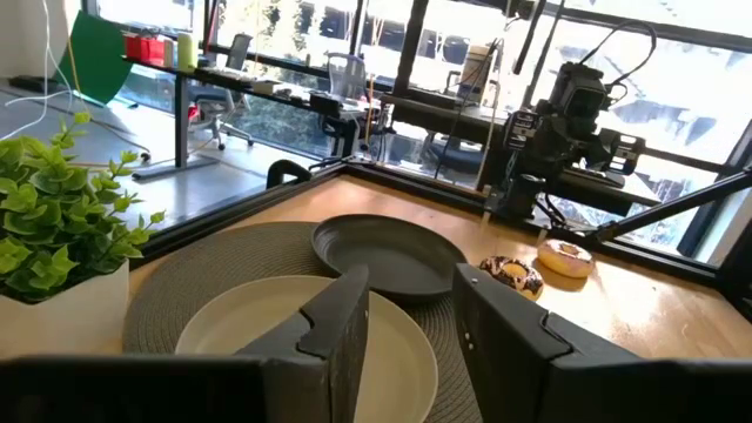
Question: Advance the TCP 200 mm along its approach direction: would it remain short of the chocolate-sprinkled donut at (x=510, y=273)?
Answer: Yes

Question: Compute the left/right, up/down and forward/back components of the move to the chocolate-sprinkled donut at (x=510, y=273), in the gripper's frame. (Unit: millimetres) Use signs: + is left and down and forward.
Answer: [-157, 181, 338]

